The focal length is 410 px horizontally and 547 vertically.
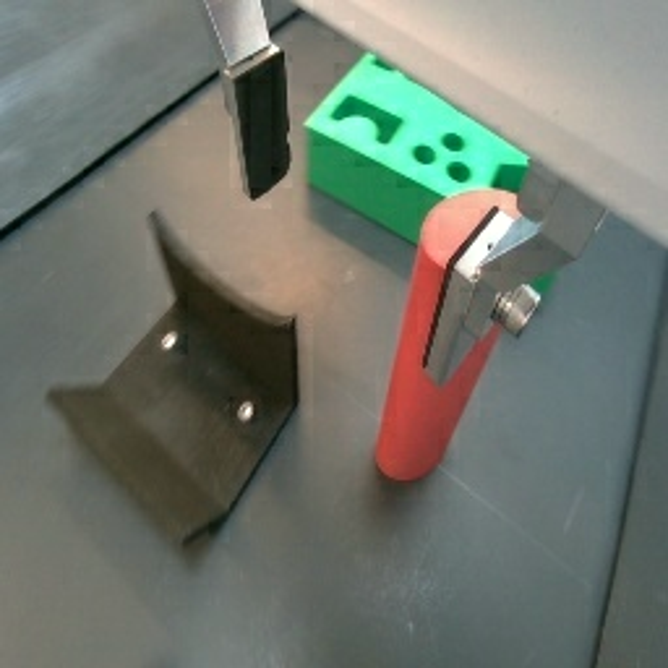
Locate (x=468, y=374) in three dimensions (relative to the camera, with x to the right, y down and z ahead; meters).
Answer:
(0.069, 0.015, 0.197)

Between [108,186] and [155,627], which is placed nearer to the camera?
[155,627]

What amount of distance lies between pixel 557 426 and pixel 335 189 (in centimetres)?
24.2

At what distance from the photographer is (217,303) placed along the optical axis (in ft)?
0.910

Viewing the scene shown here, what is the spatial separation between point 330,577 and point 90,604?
140 millimetres

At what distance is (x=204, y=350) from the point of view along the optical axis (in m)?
0.306

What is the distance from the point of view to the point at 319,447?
0.281 m

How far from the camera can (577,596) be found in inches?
9.52

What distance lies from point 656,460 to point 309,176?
1.062 feet

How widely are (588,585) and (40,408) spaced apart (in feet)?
1.222

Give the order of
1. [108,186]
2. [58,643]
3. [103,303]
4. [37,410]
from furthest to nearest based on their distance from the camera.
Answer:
[108,186] → [103,303] → [37,410] → [58,643]

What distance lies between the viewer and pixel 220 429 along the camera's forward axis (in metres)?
0.278

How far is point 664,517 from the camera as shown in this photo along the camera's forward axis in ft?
0.794

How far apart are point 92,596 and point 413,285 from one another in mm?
226

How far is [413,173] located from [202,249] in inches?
7.46

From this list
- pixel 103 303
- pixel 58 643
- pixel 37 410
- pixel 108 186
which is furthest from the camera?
pixel 108 186

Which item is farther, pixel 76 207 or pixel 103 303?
pixel 76 207

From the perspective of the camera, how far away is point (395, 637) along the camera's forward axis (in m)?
0.230

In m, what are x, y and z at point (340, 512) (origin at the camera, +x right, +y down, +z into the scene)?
(0.009, 0.086, 0.261)

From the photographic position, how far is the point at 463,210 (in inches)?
6.55

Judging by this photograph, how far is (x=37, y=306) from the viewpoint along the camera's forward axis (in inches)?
12.87

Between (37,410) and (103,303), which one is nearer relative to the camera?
(37,410)

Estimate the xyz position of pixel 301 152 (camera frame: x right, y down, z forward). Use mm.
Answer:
(-26, -144, 429)
